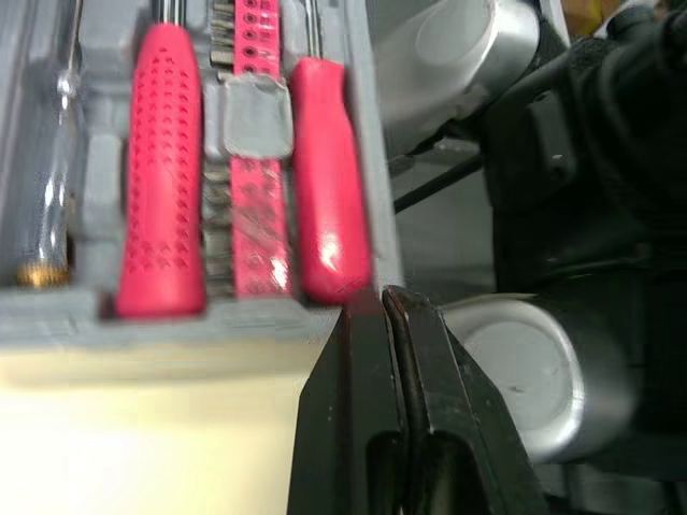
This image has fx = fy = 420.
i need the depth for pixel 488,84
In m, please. 0.266 m
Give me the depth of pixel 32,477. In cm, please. 10.9 cm
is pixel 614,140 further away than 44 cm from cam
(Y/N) N
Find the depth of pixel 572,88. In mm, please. 209 mm
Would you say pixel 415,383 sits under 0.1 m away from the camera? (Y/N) Y
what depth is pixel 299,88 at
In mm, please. 133 mm
